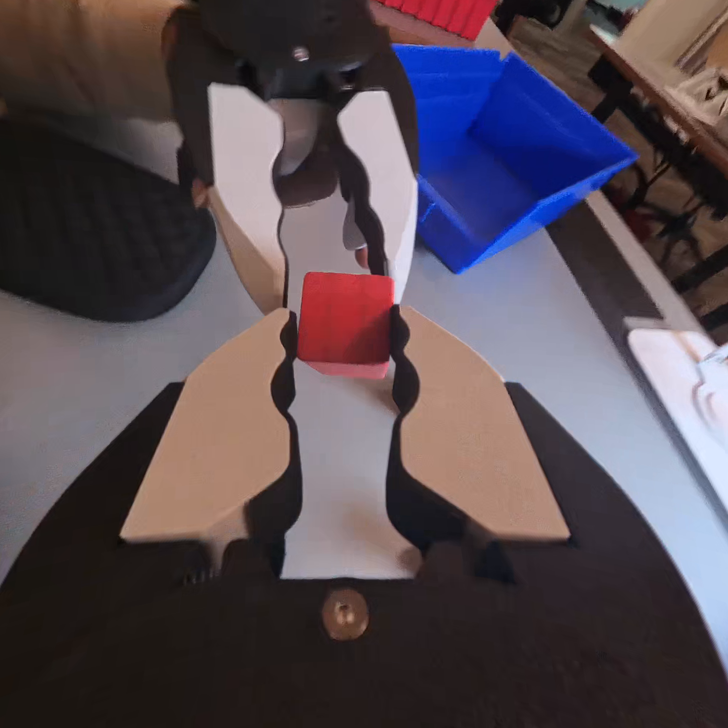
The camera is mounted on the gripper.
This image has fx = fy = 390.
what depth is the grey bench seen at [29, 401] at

From the viewpoint of this photo, the grey bench seen at [29, 401] is 19.5cm away.

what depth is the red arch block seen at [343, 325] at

From the viewpoint of this photo, the red arch block seen at [343, 325] is 12.5cm away.

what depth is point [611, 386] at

From the viewpoint of this photo, point [611, 386] is 39.7cm away.

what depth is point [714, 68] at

From the viewpoint of this photo, point [714, 68] is 160.0cm away.

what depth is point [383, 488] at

From the viewpoint of this photo, point [383, 488] is 25.3cm away.

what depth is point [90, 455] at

From the viewpoint of this photo, point [90, 455] is 19.6cm away.

